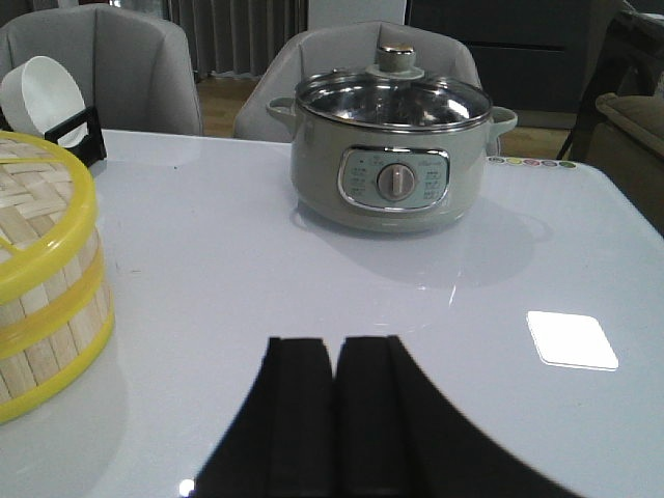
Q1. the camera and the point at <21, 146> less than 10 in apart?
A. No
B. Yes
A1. A

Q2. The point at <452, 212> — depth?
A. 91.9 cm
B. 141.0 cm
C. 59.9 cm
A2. C

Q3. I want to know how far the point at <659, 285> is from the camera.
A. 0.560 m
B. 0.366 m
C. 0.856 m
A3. A

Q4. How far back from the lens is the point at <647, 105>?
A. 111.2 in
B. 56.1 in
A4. B

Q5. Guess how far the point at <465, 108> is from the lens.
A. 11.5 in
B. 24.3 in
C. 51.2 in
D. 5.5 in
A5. B

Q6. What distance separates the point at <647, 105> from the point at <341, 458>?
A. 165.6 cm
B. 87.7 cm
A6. A

